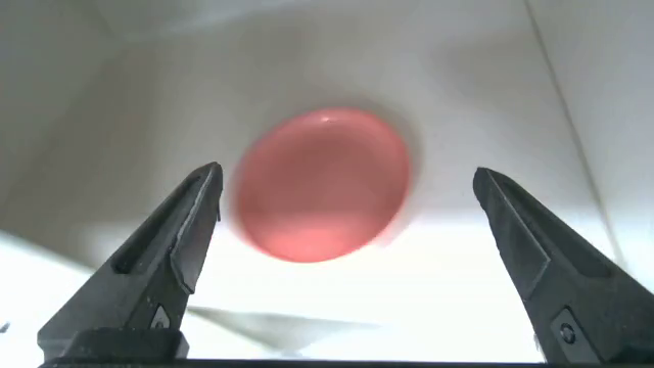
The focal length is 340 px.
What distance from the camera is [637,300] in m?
0.070

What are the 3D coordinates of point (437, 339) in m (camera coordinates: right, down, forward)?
(0.083, 0.114, 0.245)

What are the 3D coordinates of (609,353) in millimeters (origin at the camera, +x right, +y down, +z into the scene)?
(56, 33, 66)

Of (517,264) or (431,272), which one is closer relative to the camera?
(517,264)

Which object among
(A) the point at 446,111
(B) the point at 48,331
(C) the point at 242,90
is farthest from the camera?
(C) the point at 242,90

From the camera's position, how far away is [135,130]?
1.601ft

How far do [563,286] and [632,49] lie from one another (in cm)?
20.6

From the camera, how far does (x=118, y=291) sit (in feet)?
0.235

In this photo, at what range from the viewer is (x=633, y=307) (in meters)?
0.069

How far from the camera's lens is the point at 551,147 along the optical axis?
0.311 meters

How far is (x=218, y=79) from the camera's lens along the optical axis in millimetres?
523

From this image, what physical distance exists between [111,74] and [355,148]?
0.452m

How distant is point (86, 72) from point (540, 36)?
632 mm

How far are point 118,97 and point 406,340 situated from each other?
1.746 feet

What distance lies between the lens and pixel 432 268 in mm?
275

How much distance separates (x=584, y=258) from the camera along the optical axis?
0.268 feet

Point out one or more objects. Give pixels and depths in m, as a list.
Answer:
- red plate (325, 184): 0.336 m

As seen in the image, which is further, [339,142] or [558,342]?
[339,142]
